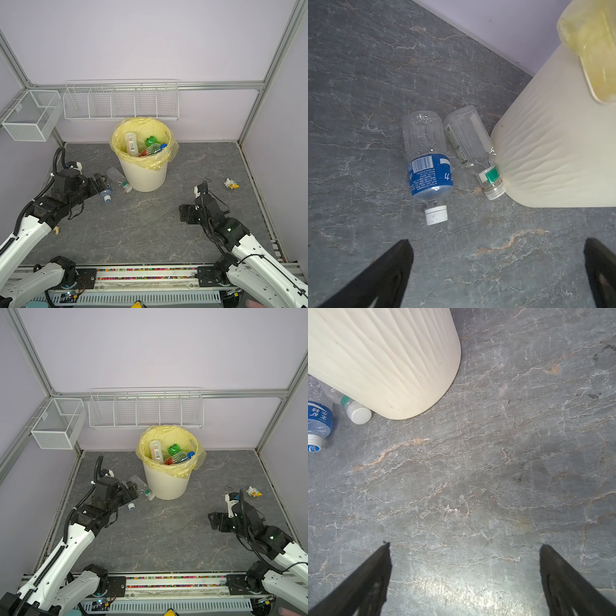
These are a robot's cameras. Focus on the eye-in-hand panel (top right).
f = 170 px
Input: quick check: the round cream-white ribbed plastic bin near column 578, row 149 or the spot at column 502, row 179 closer to cam?
Output: the round cream-white ribbed plastic bin near column 578, row 149
Input: distance from the spot at column 367, row 110 to the round cream-white ribbed plastic bin near column 578, row 149?
Output: 0.328 m
Input: i need the depth for the spot at column 406, row 219
Output: 0.293 m
Input: Who's closer to the camera, the spot at column 393, row 286 or the grey marbled worktop near column 325, row 106?
Output: the spot at column 393, row 286
Input: Which sits in front relative to the camera, the spot at column 383, row 259 or the spot at column 544, row 230?
Output: the spot at column 383, row 259
Input: I'd like the distance from the camera to the spot at column 331, row 107.
Output: 0.312 m
